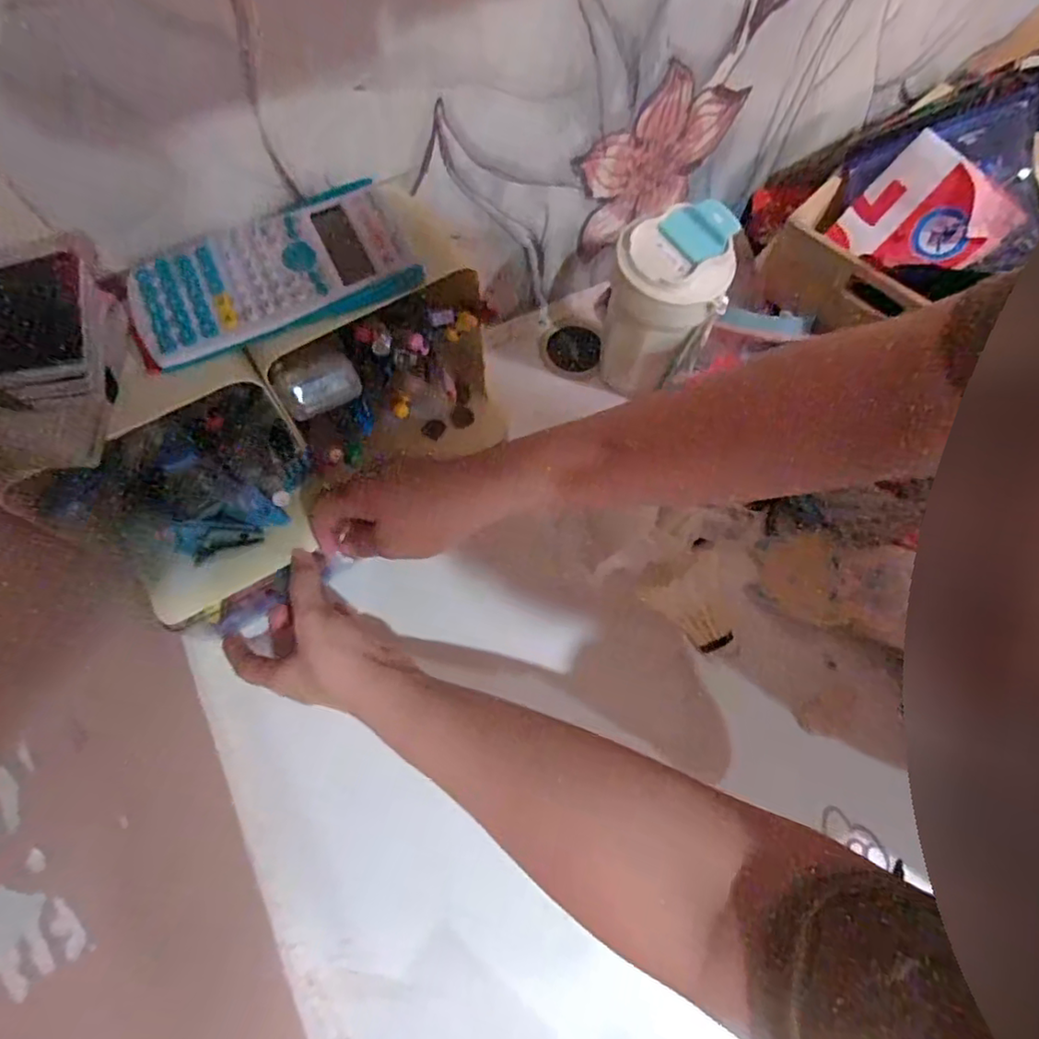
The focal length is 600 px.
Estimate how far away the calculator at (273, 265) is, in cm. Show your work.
Edge pixels: (131, 327), (397, 229)
Physical span ≈ 16.0 cm
Span in the image = sqrt((397 - 131)^2 + (327 - 229)^2) = 283 px
Distance = focal length * physical span / span in the image = 600 * 16.0 / 283 = 33.9 cm
